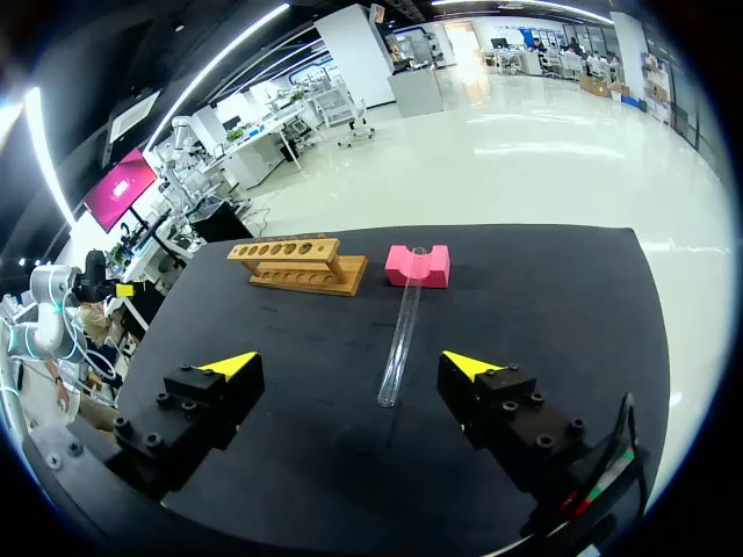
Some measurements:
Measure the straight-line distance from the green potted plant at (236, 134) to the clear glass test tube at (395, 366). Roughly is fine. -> The real-world distance between the green potted plant at (236, 134) and the clear glass test tube at (395, 366) is approximately 469 centimeters.
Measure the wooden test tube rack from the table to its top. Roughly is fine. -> The wooden test tube rack stands 8 centimeters high.
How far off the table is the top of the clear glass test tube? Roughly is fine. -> Measured up from the table, the highest point of the clear glass test tube is at 2 centimeters.
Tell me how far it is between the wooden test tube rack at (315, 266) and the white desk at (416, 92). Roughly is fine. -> Straight-line distance, the wooden test tube rack at (315, 266) to the white desk at (416, 92): 368 centimeters.
